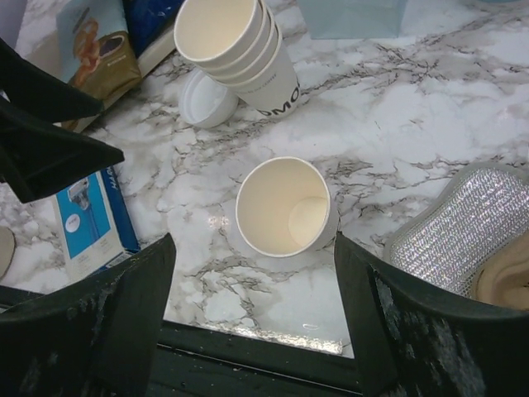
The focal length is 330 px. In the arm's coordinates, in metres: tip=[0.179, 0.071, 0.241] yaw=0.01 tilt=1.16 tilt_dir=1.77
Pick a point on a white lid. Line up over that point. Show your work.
White lid: at (208, 103)
Where the gripper would land: (347, 265)
Offset right in the picture ≈ -0.172 m
Offset up in the picture ≈ 0.228 m
Picture right, in the arm's axes = (cos(yaw), sin(yaw)) = (cos(0.01), sin(0.01)) = (1.000, 0.010)
Picture up, in the arm's axes = (-sin(yaw), cos(yaw)) = (-0.010, 1.000)
Move = offset right × picture right + offset up × picture up = -0.172 × (1.000, 0.010) + 0.228 × (-0.010, 1.000) = (-0.174, 0.226) m
Goal = tip + move = (0.179, 0.071) + (-0.174, 0.226) = (0.005, 0.297) m
Length of the move = √((-0.174)² + 0.226²) = 0.285 m
Lined up before the move (within 0.02 m)? 0.285 ≥ 0.02, so no
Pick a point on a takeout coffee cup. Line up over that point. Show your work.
Takeout coffee cup: at (216, 31)
Where the gripper would land: (347, 265)
Offset right in the picture ≈ -0.090 m
Offset up in the picture ≈ 0.230 m
Picture right, in the arm's axes = (cos(yaw), sin(yaw)) = (cos(0.01), sin(0.01)) = (1.000, 0.010)
Picture up, in the arm's axes = (-sin(yaw), cos(yaw)) = (-0.010, 1.000)
Move = offset right × picture right + offset up × picture up = -0.090 × (1.000, 0.010) + 0.230 × (-0.010, 1.000) = (-0.092, 0.229) m
Goal = tip + move = (0.179, 0.071) + (-0.092, 0.229) = (0.087, 0.300) m
Length of the move = √((-0.092)² + 0.229²) = 0.247 m
Lined up before the move (within 0.02 m)? 0.247 ≥ 0.02, so no
